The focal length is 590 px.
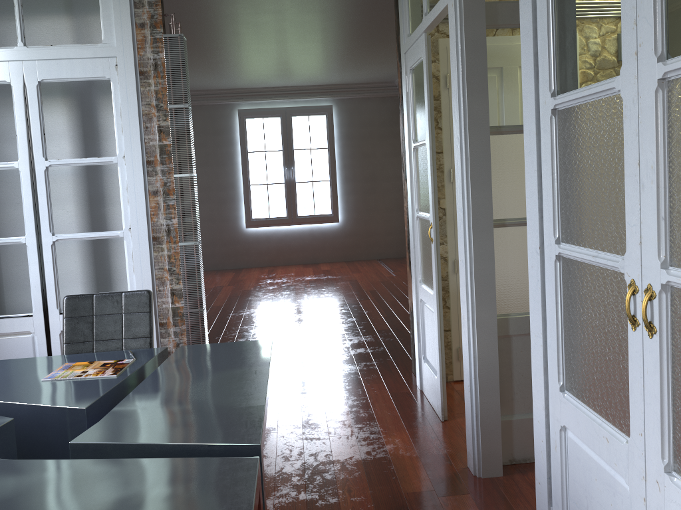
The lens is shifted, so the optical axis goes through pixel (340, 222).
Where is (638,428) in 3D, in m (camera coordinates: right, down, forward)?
(0.70, 0.48, 1.38)

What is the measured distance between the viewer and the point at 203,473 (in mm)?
1544

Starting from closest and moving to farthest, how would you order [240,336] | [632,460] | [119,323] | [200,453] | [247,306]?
[632,460]
[200,453]
[119,323]
[240,336]
[247,306]

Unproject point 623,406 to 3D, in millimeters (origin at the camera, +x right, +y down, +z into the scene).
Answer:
(704, 460, 1464)

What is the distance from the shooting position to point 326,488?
8.87ft

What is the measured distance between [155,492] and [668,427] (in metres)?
1.21

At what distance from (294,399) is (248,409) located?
1934mm

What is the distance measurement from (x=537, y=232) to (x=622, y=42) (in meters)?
0.68

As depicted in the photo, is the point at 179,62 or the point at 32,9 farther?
the point at 32,9

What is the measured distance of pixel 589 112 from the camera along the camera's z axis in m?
1.54

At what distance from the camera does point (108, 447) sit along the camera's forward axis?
1.77 metres

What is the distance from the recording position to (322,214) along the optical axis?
9.99 meters

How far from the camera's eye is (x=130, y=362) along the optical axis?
2560 mm

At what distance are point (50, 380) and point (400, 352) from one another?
289cm

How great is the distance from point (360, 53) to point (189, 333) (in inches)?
198

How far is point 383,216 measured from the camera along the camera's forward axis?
10.2 m

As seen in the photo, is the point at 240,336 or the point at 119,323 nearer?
the point at 119,323

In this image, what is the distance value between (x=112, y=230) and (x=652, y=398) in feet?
10.8

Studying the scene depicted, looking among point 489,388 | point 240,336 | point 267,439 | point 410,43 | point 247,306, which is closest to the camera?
point 489,388

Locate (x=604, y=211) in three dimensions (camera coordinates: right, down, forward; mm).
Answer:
(671, -27, 1498)

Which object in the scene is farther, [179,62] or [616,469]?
[179,62]

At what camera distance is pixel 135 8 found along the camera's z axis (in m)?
3.35

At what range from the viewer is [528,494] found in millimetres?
2557
